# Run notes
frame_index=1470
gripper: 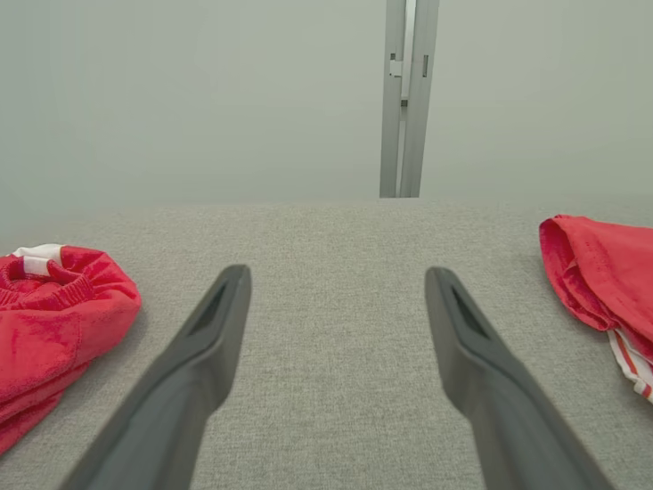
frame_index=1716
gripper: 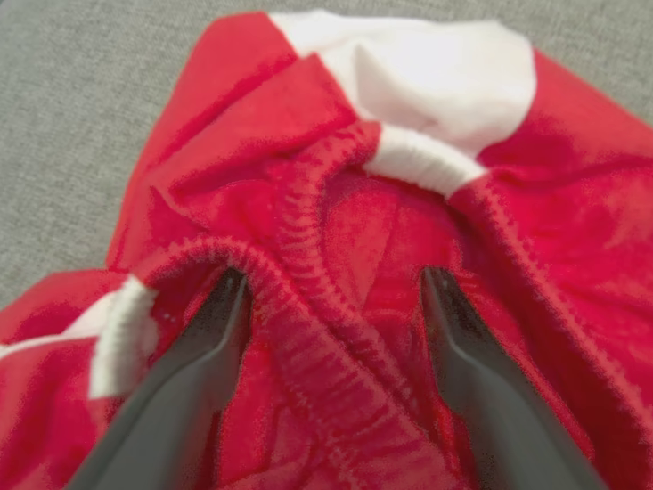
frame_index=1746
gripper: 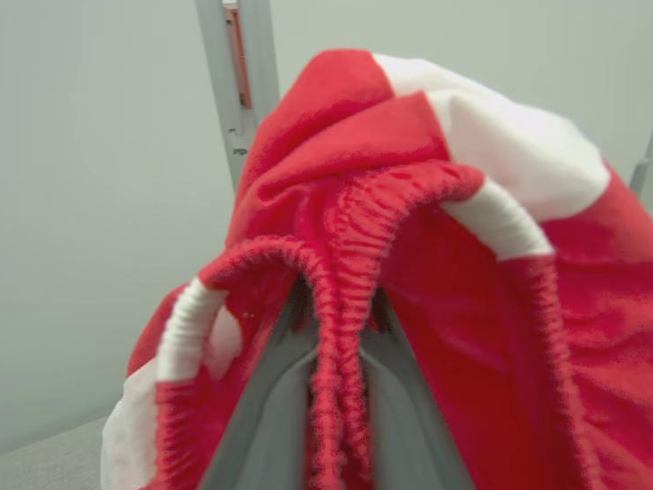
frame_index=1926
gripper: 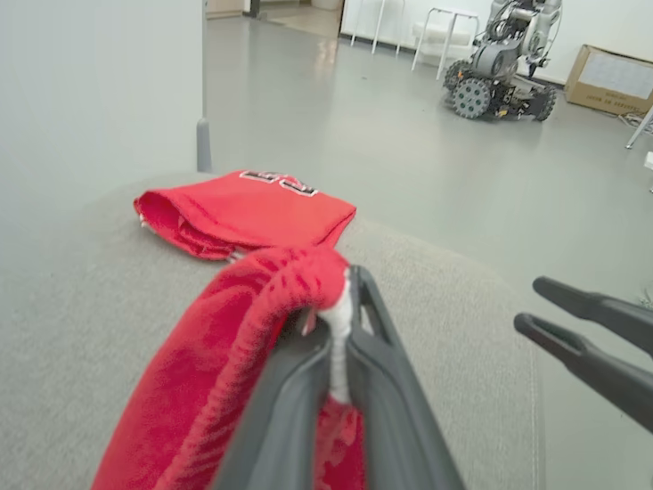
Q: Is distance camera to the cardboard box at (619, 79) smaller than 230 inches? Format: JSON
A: {"result": true}
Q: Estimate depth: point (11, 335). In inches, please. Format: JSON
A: {"result_in": 12.0}
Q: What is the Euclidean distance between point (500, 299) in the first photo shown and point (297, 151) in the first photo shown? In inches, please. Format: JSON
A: {"result_in": 22.5}
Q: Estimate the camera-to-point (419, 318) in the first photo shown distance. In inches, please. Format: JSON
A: {"result_in": 12.1}
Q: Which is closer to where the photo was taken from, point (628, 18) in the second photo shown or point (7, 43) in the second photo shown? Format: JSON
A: {"result": "point (628, 18) in the second photo shown"}
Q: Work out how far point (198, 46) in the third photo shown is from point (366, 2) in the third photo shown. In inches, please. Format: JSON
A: {"result_in": 8.8}
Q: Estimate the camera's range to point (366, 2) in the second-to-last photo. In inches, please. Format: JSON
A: {"result_in": 22.3}
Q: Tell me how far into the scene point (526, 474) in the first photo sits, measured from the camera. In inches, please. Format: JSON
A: {"result_in": 2.4}
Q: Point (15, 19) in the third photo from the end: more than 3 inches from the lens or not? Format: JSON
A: {"result": true}
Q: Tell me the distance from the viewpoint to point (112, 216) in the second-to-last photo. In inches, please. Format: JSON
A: {"result_in": 22.3}
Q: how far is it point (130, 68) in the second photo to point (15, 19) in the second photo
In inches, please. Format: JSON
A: {"result_in": 2.4}
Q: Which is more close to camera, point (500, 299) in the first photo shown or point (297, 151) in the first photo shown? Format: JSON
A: {"result": "point (500, 299) in the first photo shown"}
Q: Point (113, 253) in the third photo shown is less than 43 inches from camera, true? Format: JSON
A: {"result": true}
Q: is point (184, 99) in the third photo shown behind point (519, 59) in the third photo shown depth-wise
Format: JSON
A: {"result": false}
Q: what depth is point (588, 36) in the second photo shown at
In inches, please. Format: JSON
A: {"result_in": 4.5}
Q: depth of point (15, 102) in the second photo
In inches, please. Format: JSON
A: {"result_in": 5.3}
